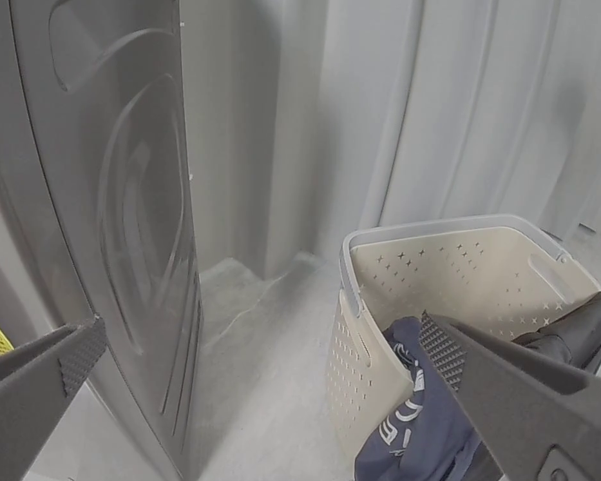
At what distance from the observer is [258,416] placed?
62.5 centimetres

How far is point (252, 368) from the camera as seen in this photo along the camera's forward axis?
704 mm

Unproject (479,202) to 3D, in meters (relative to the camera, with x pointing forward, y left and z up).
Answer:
(0.881, -0.495, 0.084)

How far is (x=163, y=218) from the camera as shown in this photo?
36.2 cm

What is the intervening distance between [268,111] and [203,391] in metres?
0.565

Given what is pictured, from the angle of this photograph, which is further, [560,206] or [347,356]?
[560,206]

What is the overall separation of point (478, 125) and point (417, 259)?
44.5 centimetres

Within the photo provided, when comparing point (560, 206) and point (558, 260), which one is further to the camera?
point (560, 206)

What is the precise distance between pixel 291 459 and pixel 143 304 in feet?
1.484

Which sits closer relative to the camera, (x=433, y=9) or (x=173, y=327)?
(x=173, y=327)

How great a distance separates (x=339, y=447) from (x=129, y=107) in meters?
0.645

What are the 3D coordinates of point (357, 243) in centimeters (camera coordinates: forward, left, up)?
(51.6, -8.7, -0.6)

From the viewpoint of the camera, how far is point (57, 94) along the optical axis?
0.406 ft

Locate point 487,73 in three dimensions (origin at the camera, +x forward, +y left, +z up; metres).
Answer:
(0.694, -0.468, 0.373)

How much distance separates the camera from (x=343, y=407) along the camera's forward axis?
1.819ft

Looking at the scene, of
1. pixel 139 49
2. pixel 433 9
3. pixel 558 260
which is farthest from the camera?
pixel 433 9

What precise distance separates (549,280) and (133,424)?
635 millimetres

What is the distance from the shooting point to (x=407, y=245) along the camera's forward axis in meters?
0.553

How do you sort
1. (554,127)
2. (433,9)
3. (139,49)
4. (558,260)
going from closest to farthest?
(139,49) < (558,260) < (433,9) < (554,127)

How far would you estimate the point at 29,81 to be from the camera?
0.100m

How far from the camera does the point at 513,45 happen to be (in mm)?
629

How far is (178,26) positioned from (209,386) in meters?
0.649

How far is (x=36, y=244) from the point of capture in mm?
127
